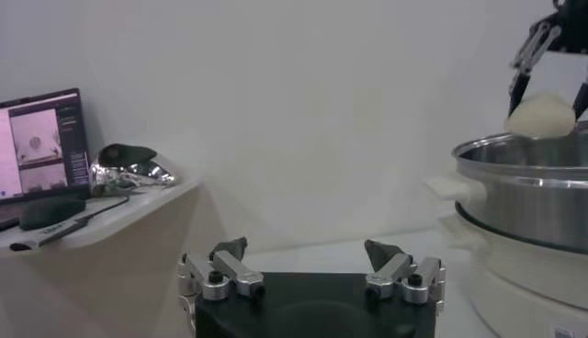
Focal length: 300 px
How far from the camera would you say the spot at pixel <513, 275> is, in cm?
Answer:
31.6
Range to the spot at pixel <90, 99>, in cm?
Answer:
75.0
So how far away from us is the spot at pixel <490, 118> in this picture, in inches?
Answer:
25.3
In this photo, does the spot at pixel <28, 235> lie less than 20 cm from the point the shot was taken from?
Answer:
no
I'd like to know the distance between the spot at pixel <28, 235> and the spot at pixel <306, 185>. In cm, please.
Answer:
50.5
